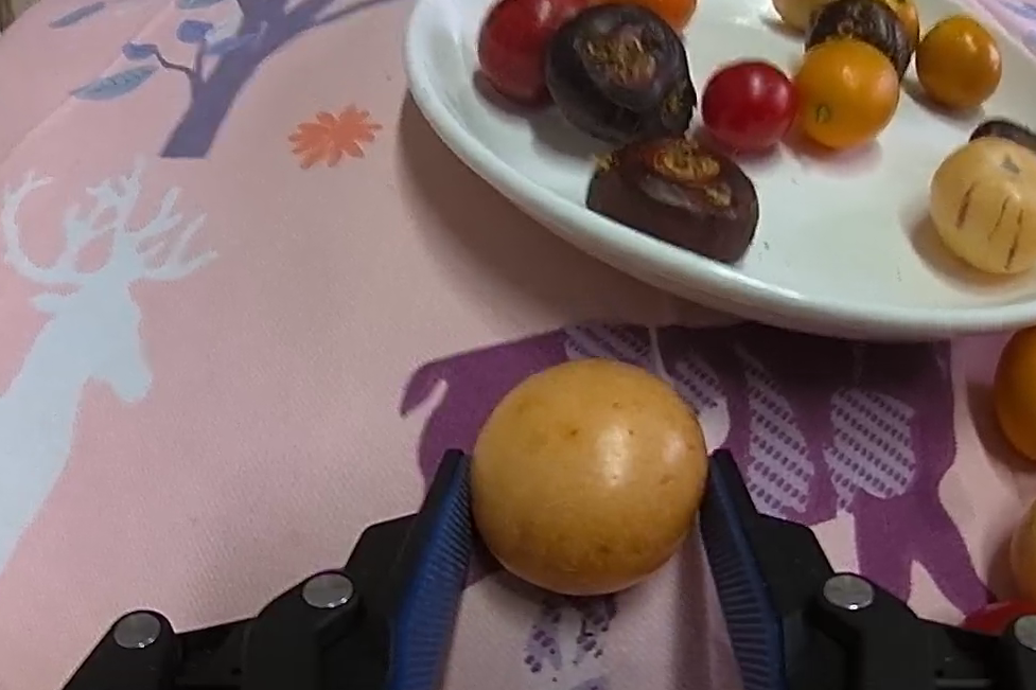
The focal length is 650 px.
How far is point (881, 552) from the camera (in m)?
0.12
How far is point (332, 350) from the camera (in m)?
0.15
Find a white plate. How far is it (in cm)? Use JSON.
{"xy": [845, 258], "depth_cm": 16.9}
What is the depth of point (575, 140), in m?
0.20
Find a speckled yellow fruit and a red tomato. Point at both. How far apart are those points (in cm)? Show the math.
Speckled yellow fruit: pixel (592, 454), depth ~ 10.4 cm
Red tomato: pixel (521, 23), depth ~ 18.1 cm
Difference across the image ~ 11.0 cm
Depth difference = 18.1 - 10.4 = 7.7 cm
Straight-line distance = sqrt(difference across the image**2 + depth difference**2) = sqrt(11.0**2 + 7.7**2) = 13.4 cm
